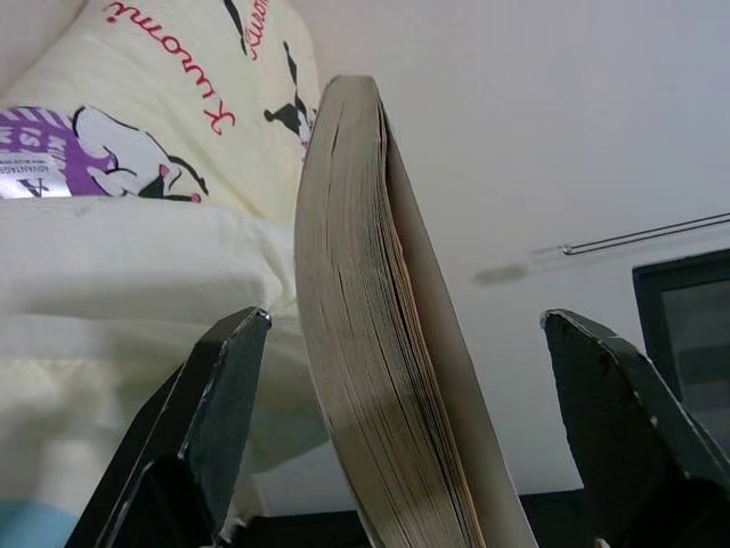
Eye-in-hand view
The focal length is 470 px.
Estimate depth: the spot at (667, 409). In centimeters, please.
I'd estimate 7.2 centimeters.

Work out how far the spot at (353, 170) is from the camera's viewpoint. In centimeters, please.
Depth: 12.2 centimeters.

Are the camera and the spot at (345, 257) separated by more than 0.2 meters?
No

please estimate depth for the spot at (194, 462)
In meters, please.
It's 0.070 meters away.

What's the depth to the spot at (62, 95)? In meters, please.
Looks like 0.341 meters.

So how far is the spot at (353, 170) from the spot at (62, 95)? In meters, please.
It comes to 0.328 meters.

